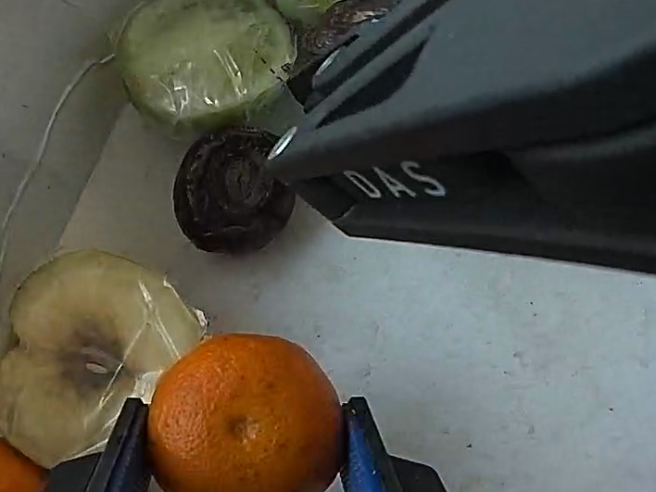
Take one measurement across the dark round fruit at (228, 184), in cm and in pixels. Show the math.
Physical span ~ 3.7 cm
Opposite edges: (213, 132), (248, 251)
Apparent span = sqrt((248 - 213)**2 + (251 - 132)**2) = 124 px
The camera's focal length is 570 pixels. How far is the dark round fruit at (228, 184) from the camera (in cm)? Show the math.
Depth = focal length * physical span / apparent span = 570 * 3.7 / 124 = 17.0 cm
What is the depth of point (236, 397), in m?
0.10
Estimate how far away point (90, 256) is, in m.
0.15
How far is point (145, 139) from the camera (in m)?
0.20
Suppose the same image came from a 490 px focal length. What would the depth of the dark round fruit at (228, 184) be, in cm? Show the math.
Depth = focal length * physical span / apparent span = 490 * 3.7 / 124 = 14.6 cm
